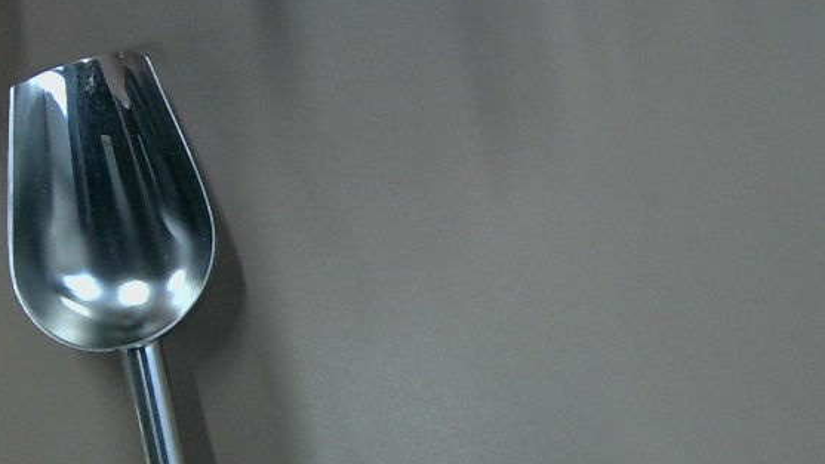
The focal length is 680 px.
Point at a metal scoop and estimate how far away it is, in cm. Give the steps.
Pixel: (110, 221)
Opposite edges: (19, 302), (194, 302)
Size in pixels = 194 − 19 = 175 px
Actual size ≈ 8.0 cm
Depth = focal length × actual size ÷ size in pixels = 680 × 8.0 ÷ 175 = 31.1 cm
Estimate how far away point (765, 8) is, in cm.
34.9
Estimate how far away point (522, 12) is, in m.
0.35
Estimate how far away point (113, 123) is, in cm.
33.1
